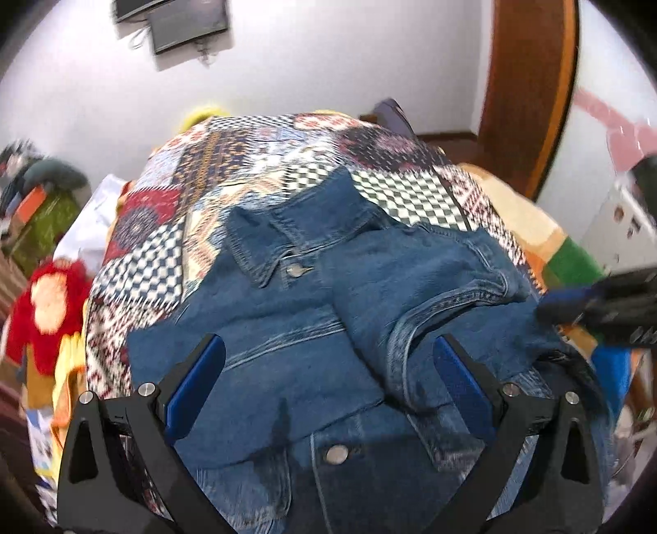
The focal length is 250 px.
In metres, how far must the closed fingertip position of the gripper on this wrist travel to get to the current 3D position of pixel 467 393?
0.08

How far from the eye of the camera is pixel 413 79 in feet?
4.36

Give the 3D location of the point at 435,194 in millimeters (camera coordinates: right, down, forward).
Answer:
(180, -118, 389)

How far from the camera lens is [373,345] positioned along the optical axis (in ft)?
0.68

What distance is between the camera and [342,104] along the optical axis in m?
1.36

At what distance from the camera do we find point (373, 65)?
1196 mm

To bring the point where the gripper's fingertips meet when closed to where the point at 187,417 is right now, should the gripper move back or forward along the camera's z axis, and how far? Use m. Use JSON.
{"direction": "back", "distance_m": 0.066}

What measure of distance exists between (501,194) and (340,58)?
1324mm

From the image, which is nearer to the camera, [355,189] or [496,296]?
[496,296]

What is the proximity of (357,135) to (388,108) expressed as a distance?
1.08m

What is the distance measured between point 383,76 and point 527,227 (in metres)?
1.49

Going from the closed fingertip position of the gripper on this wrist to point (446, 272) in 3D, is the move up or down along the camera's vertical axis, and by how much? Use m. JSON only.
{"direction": "up", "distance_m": 0.026}

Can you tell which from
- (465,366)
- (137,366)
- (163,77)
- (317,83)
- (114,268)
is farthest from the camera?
(317,83)

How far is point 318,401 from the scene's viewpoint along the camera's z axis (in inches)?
7.71

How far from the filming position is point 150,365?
0.24 m

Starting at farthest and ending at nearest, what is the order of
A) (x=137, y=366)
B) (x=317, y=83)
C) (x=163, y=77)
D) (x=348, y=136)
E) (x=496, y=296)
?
(x=317, y=83) → (x=163, y=77) → (x=348, y=136) → (x=137, y=366) → (x=496, y=296)

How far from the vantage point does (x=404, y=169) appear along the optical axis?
0.44m

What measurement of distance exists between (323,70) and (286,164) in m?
1.21

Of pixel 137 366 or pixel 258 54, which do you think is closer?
pixel 137 366

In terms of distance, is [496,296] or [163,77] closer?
[496,296]

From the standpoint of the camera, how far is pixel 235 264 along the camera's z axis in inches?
11.41

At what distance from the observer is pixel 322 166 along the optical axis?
406 millimetres

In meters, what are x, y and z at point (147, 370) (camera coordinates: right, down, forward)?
(-0.234, 0.136, 0.241)

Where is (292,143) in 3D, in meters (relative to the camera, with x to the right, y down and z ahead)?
(-0.089, -0.292, 0.555)

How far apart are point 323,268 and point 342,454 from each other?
0.647ft

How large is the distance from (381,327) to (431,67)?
192.2 centimetres

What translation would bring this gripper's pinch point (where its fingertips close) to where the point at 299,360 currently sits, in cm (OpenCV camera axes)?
(-2.7, 5.6, 9.5)
